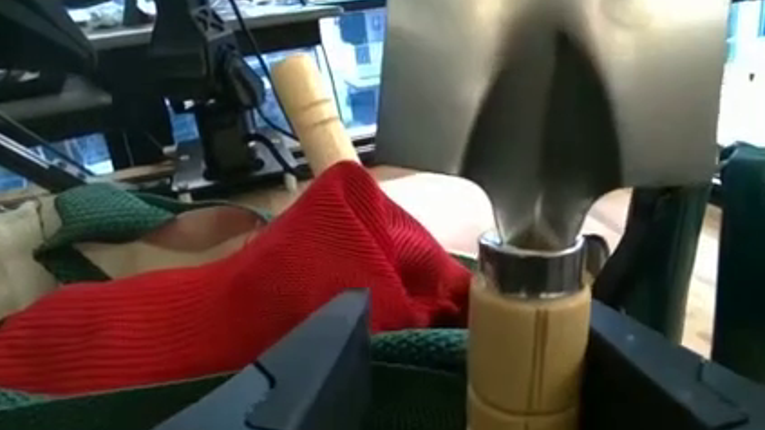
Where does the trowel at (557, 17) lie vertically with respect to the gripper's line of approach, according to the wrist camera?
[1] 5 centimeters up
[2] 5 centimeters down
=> [1]
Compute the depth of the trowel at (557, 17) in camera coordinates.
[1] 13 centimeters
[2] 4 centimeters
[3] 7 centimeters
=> [3]
